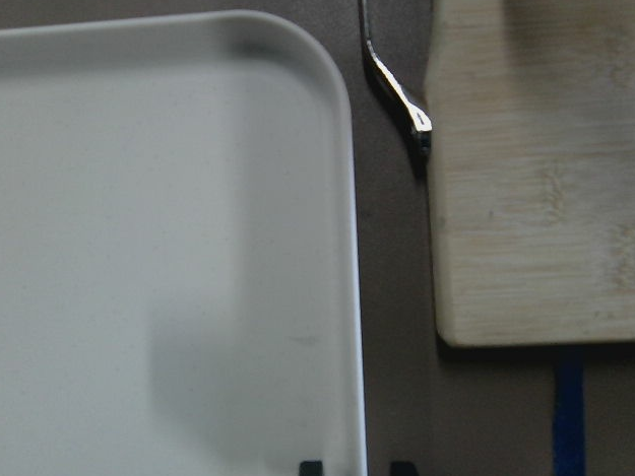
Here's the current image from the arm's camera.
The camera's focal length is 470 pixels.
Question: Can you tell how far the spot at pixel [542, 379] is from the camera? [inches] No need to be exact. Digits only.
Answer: 6

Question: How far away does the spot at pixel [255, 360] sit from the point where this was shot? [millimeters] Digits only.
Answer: 156

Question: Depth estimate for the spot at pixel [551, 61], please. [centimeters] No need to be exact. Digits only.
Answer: 13

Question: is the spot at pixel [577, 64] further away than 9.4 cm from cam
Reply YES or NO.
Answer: YES

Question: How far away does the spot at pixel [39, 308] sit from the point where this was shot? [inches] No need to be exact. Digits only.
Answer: 6

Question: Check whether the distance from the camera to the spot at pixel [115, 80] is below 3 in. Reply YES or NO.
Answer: NO

